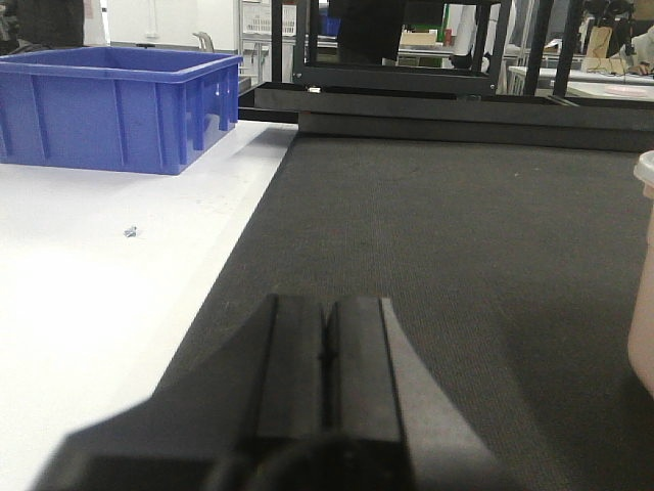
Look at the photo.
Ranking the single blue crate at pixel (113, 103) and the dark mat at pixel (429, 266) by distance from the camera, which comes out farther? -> Checking the single blue crate at pixel (113, 103) against the dark mat at pixel (429, 266), the farther from the camera turns out to be the single blue crate.
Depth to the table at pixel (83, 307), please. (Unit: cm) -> The table at pixel (83, 307) appears at a camera distance of 42.2 cm.
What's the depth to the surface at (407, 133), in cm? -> The estimated depth of the surface at (407, 133) from the camera is 103.5 cm.
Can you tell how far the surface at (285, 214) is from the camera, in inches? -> The surface at (285, 214) has a depth from the camera of 24.4 in.
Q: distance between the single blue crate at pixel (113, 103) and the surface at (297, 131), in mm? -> The direct distance between the single blue crate at pixel (113, 103) and the surface at (297, 131) works out to 498 mm.
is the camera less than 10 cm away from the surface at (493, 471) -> Yes.
